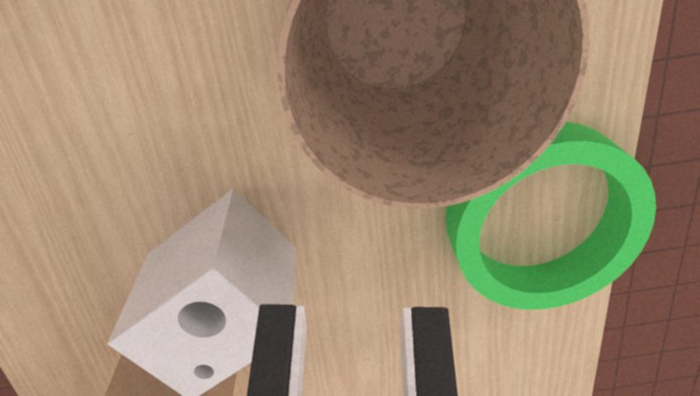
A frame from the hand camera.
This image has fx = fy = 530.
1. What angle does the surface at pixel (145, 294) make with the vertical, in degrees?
0
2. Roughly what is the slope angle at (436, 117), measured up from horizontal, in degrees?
76
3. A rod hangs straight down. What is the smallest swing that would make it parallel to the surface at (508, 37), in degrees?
13
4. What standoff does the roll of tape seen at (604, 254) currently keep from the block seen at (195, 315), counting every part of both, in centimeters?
8.1
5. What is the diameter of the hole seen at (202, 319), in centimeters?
2.0
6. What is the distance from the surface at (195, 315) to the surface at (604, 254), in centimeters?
20.8
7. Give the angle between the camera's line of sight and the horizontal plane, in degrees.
60
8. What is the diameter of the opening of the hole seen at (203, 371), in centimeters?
0.9
